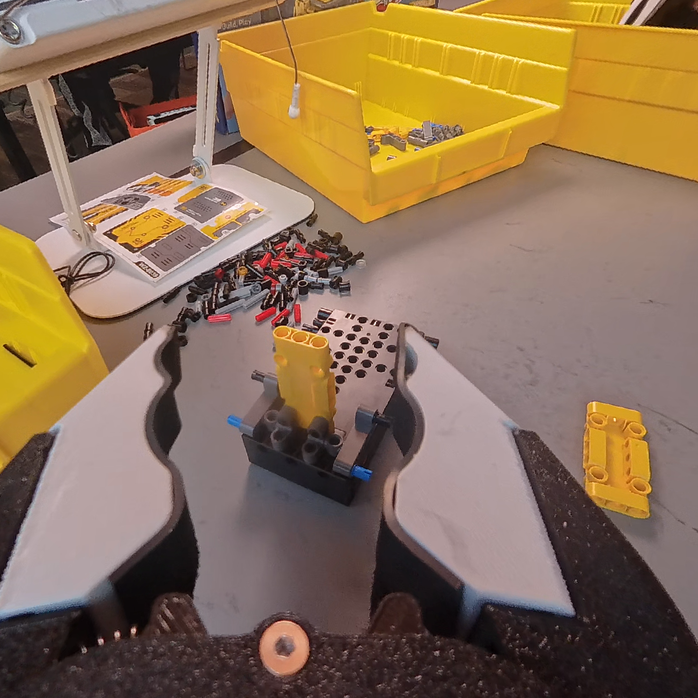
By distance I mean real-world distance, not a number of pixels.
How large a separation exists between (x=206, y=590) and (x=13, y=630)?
14.0 centimetres

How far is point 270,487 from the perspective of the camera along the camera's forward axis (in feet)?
0.677

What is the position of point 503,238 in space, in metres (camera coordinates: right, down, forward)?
(0.117, -0.085, 0.366)

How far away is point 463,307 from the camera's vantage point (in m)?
0.306

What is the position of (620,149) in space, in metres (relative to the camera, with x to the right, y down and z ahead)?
(0.242, -0.179, 0.443)

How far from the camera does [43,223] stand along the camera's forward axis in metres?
0.403

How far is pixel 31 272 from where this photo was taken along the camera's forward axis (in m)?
0.190

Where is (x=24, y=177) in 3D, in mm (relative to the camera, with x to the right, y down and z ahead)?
(-1347, -704, 1674)

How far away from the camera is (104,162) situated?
50.5cm

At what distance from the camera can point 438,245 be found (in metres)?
0.360

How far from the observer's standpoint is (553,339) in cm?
28.3

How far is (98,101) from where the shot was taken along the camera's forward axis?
6.901ft

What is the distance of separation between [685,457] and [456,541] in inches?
8.26

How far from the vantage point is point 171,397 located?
0.324 ft
